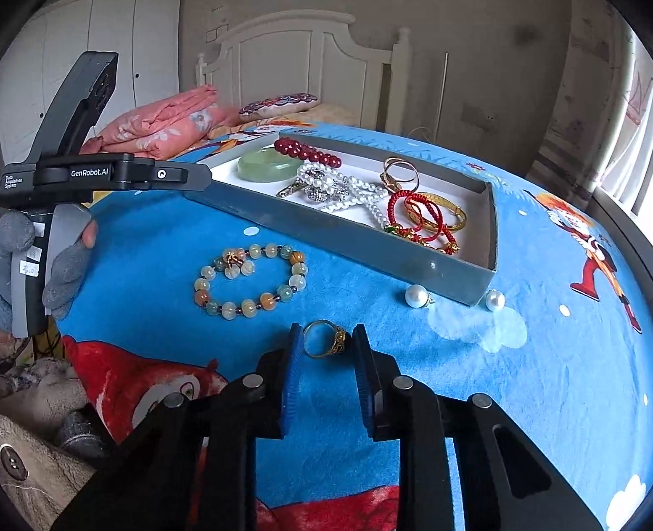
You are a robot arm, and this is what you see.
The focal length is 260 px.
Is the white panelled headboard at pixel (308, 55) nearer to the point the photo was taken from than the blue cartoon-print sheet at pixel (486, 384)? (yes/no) no
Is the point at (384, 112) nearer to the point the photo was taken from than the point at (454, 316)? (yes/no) no
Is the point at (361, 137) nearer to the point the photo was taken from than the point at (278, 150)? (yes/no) no
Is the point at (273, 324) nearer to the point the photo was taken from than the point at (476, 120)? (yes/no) yes
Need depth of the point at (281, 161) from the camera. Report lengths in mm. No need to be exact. 259
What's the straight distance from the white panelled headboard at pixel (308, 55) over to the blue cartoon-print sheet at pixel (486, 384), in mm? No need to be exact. 1476
